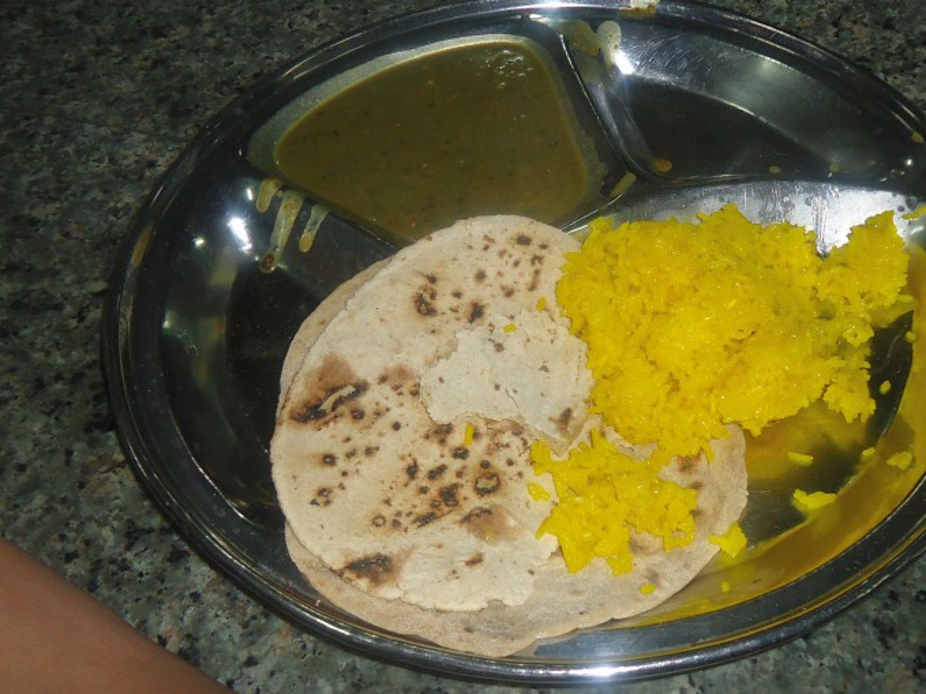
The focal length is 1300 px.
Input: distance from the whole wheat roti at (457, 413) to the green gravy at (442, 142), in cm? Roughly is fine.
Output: Approximately 11cm.
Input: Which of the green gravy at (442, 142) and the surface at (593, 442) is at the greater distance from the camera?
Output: That's the green gravy at (442, 142).
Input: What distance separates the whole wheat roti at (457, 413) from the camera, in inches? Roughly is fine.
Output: It's about 16in away.
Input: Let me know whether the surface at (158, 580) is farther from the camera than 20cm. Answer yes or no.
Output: yes
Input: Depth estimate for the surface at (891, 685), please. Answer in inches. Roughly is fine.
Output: It's about 15in away.
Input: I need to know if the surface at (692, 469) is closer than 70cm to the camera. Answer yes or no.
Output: yes
